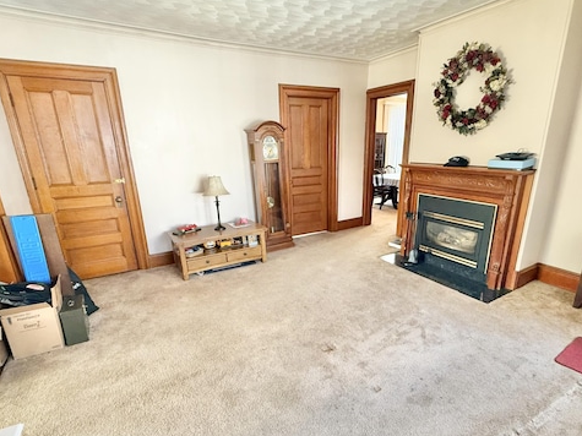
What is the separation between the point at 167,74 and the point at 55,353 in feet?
9.30

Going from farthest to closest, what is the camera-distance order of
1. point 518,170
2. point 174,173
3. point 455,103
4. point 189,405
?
point 174,173 > point 455,103 > point 518,170 > point 189,405

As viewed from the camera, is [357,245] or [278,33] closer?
[278,33]

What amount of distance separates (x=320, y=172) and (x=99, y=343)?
343 centimetres

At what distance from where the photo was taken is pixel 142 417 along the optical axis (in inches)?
66.7

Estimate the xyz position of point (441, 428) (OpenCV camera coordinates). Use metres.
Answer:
(0.77, 1.07, 1.50)

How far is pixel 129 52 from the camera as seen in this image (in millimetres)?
3453

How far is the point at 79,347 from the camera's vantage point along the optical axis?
7.70 feet

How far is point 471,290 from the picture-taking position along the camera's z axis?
291cm

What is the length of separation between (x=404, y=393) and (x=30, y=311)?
2.48 m

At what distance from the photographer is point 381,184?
6.80m

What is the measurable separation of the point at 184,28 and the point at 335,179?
2.59m

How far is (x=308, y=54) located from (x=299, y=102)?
585 mm

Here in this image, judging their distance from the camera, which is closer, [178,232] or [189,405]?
[189,405]

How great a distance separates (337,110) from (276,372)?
3.76m

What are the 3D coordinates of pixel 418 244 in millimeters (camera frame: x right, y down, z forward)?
(1513, 321, 3658)

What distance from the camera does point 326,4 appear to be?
2.86 metres

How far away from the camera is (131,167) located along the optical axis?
3.59m

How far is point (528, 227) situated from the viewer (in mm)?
2770

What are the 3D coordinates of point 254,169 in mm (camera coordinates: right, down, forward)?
(-443, -590, 4131)

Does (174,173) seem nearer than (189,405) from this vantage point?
No

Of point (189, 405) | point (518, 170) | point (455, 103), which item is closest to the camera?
point (189, 405)

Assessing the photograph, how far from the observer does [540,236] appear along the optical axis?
293 cm
